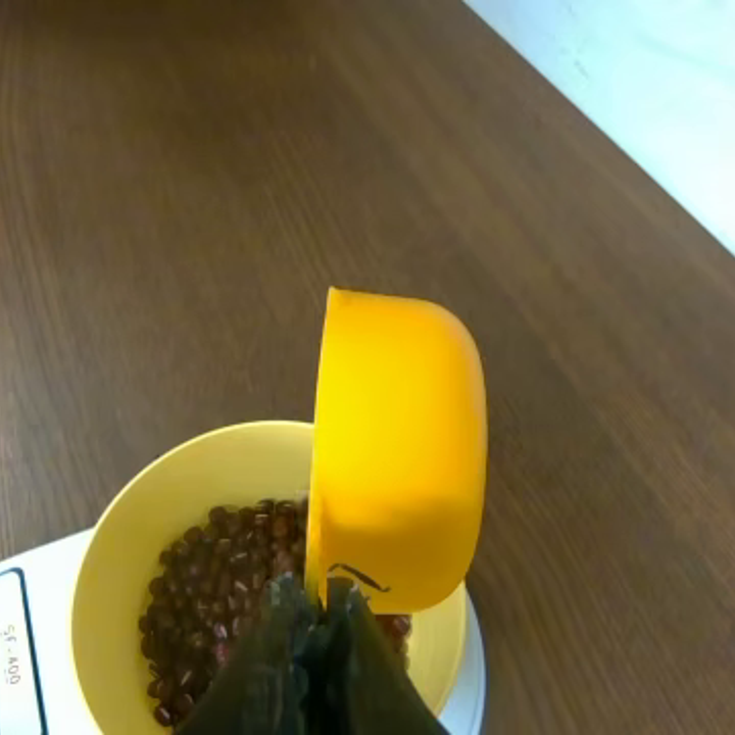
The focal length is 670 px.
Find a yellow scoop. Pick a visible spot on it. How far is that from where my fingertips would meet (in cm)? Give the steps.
Where the fingertips would meet: pixel (319, 609), depth ≈ 9.5 cm
Yellow scoop: pixel (397, 486), depth ≈ 10.6 cm
Ahead = object depth − fingertip depth = 10.6 − 9.5 = 1.1 cm
Right of the fingertips ≈ 1.2 cm
Down from the fingertips ≈ -1.6 cm
Distance = √(ahead² + right² + down²) = √(1.1² + 1.2² + (-1.6)²) = 2.3 cm
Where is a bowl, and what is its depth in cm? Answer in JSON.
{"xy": [237, 466], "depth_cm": 24.5}
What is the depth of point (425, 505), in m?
0.107
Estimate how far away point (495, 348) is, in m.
0.365
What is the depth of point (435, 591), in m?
0.113
